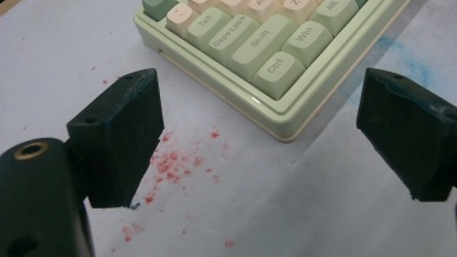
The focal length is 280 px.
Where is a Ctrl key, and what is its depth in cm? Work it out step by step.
Pixel: (282, 69)
Edge pixels: (263, 91), (293, 57)
Size in pixels = √((293 − 263)² + (91 − 57)²) = 45 px
Actual size ≈ 2.2 cm
Distance = focal length × actual size / size in pixels = 280 × 2.2 / 45 = 13.7 cm
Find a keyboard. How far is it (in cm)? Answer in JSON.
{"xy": [265, 21], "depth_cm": 15.8}
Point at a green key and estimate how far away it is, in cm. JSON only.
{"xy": [158, 1], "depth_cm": 18.0}
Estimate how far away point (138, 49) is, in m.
0.221
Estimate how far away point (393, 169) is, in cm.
8.9
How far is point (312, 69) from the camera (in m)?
0.138
